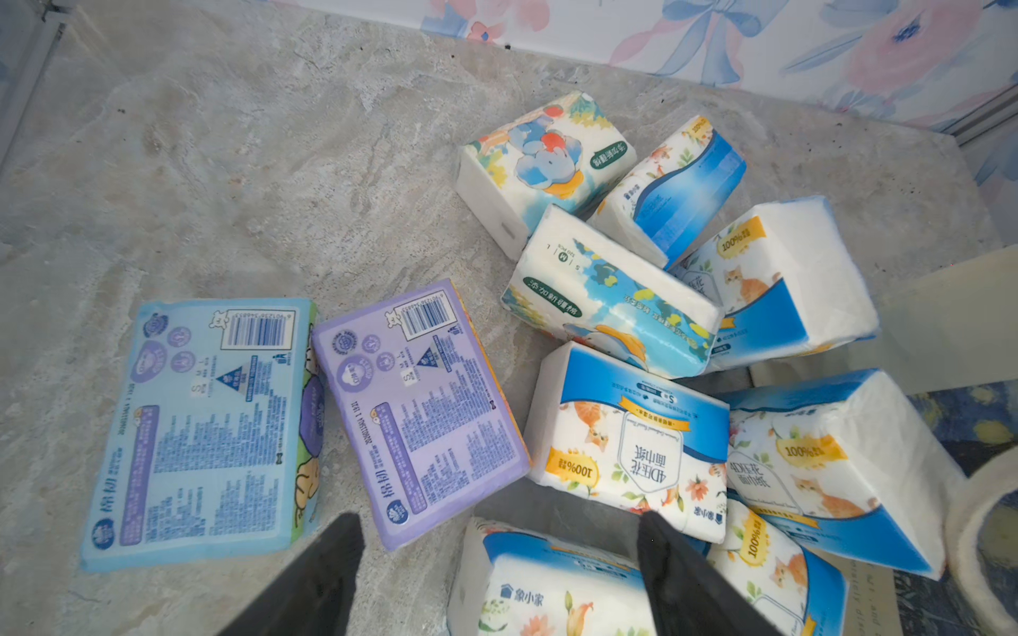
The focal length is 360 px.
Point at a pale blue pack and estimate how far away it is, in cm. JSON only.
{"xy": [207, 488], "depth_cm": 18.8}
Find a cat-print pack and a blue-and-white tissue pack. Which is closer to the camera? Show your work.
Cat-print pack: pixel (627, 438), depth ≈ 23.1 cm
Blue-and-white tissue pack: pixel (666, 200), depth ≈ 27.1 cm
Depths: 23.1 < 27.1
Closer: cat-print pack
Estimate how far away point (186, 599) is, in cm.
22.0
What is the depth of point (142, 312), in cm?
21.0
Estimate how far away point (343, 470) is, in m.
0.26
